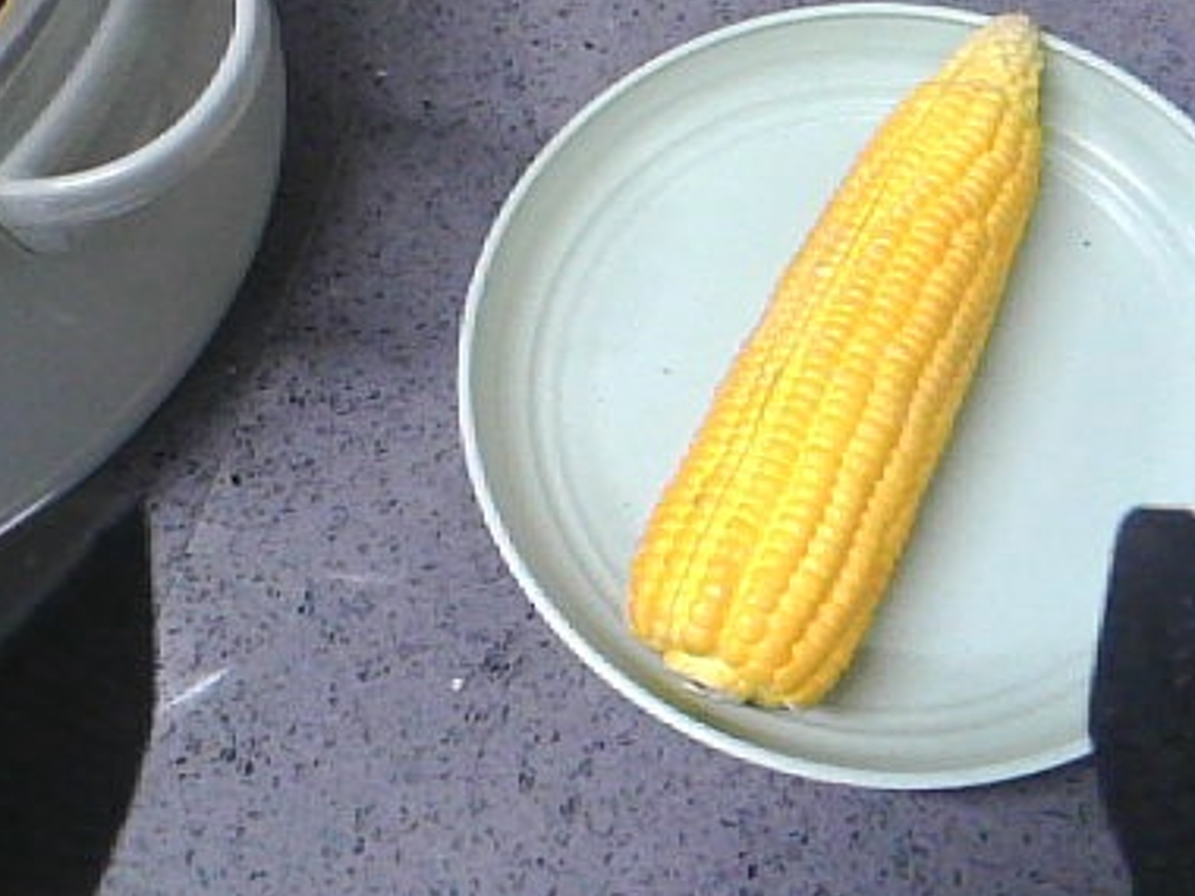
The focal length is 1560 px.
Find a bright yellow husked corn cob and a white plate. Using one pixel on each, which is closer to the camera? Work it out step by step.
Bright yellow husked corn cob: at (787, 510), depth ≈ 32.5 cm
White plate: at (1152, 372), depth ≈ 37.1 cm
Compare the depths: 32.5 < 37.1
Closer to the camera: bright yellow husked corn cob
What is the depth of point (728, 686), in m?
0.322
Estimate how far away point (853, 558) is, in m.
0.325
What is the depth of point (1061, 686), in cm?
33.2
